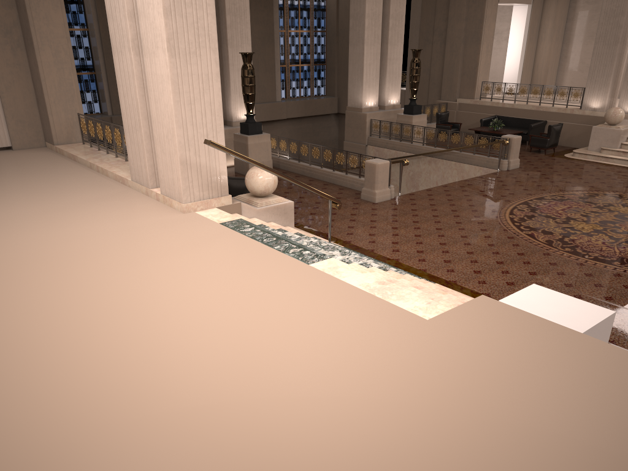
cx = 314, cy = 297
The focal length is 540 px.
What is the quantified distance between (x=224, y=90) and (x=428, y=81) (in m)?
9.73

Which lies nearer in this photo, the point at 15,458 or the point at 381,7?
the point at 15,458

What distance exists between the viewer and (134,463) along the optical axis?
9.69ft

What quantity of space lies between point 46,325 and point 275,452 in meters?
2.46

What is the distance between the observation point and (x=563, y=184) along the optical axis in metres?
12.5

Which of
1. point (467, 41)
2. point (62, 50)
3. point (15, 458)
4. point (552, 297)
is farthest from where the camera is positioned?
point (467, 41)

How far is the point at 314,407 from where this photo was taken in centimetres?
340

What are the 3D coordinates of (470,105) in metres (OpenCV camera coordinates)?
(5.57, -6.85, 19.30)

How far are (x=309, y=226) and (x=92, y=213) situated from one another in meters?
3.86

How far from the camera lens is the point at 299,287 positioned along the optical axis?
16.5ft

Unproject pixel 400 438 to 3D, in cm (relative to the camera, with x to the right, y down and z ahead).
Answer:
(50, 82, 314)

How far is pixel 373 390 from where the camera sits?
3.56m

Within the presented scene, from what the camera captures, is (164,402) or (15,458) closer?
(15,458)

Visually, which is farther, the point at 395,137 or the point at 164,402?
the point at 395,137

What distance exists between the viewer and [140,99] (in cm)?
738

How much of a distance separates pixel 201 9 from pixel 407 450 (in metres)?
5.81

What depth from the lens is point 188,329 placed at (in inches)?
170

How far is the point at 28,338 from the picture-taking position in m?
4.20

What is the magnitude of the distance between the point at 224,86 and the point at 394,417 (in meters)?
12.9

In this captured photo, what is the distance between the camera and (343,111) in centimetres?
2466

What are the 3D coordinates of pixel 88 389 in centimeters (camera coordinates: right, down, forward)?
(-150, 61, 359)

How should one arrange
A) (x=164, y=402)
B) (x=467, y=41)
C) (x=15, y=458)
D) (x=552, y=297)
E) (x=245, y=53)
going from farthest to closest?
(x=467, y=41), (x=245, y=53), (x=552, y=297), (x=164, y=402), (x=15, y=458)

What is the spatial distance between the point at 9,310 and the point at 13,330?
1.36 feet
